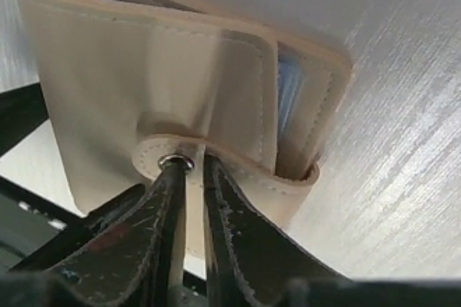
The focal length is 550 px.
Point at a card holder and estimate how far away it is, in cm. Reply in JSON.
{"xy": [151, 71], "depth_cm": 13.6}
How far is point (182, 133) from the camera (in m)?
0.149
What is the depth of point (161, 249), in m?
0.088
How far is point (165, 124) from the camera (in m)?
0.149
